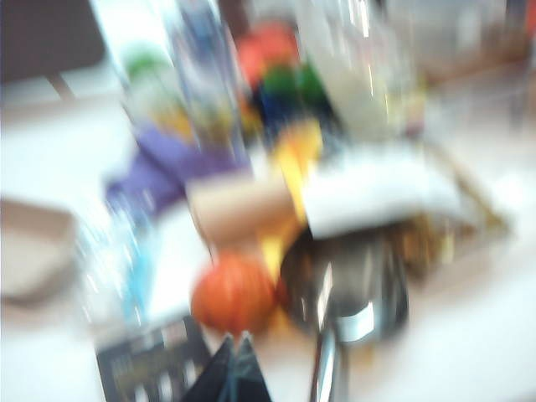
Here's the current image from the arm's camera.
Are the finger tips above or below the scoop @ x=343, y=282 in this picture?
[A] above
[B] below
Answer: [B] below
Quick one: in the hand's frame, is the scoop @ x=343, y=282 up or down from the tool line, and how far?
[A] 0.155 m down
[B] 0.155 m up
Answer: [A] 0.155 m down
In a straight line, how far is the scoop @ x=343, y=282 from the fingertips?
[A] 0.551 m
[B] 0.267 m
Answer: [B] 0.267 m
